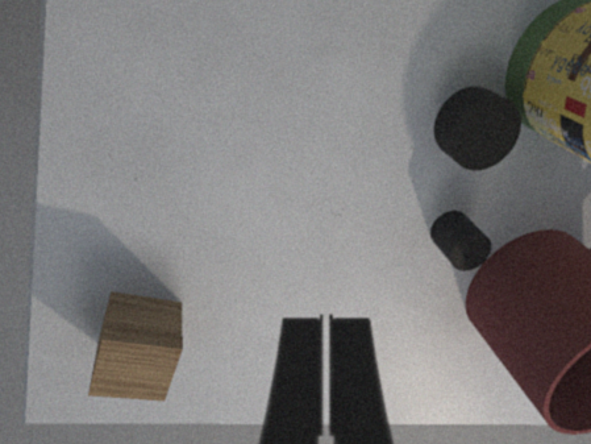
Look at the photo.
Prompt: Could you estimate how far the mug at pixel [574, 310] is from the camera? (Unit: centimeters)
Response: 22.5 cm

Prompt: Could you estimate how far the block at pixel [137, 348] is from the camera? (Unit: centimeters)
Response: 21.5 cm

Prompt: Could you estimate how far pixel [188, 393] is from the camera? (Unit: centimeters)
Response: 28.2 cm

